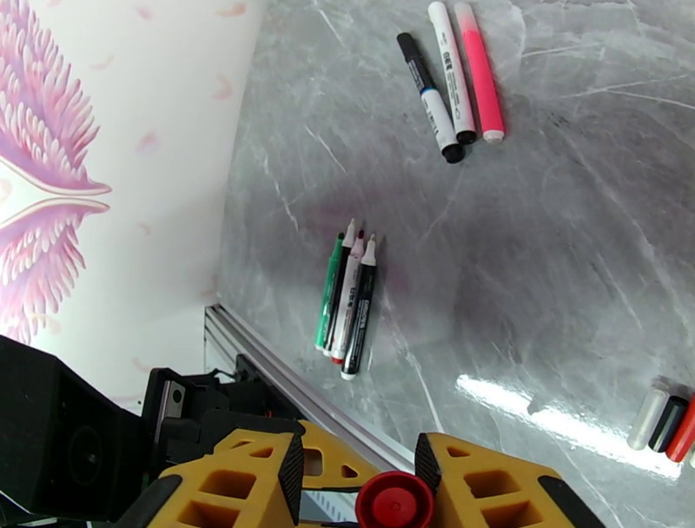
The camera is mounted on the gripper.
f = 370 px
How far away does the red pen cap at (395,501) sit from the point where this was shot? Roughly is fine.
7 centimetres
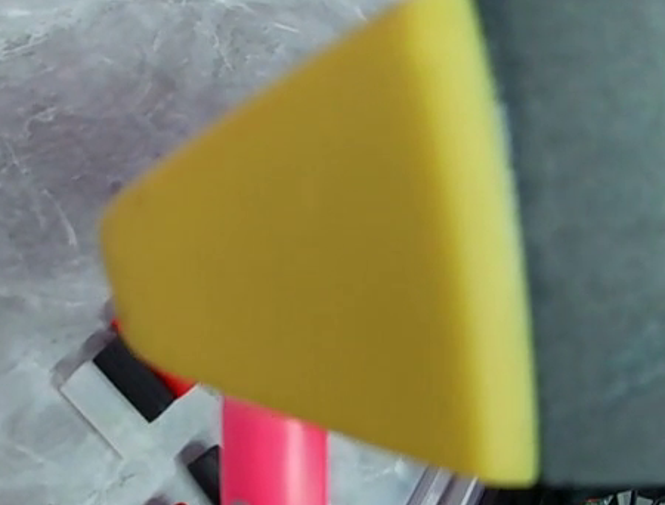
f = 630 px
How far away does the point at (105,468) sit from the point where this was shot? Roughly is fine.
20 centimetres
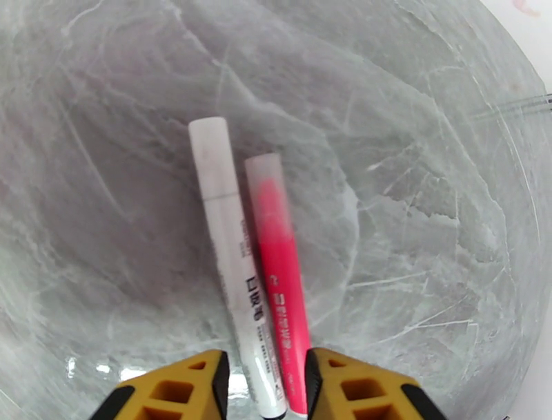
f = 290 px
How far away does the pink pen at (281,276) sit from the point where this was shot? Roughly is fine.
12 centimetres
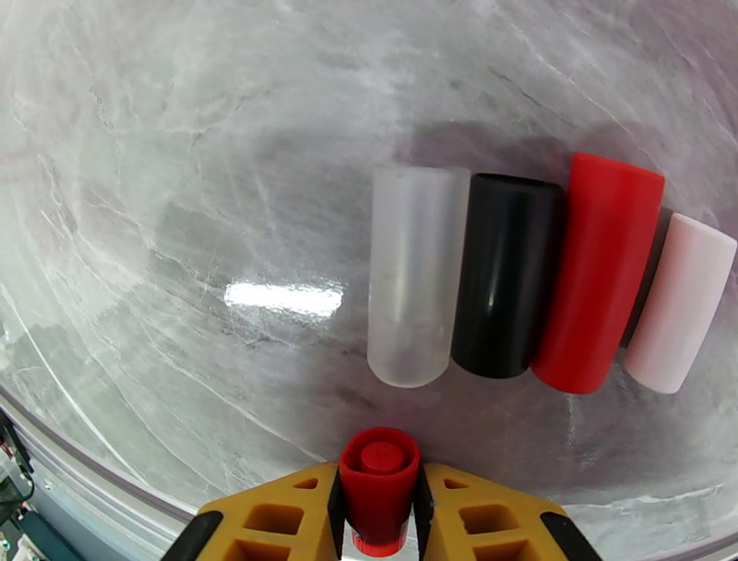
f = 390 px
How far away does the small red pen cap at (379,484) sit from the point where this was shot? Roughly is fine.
8 centimetres
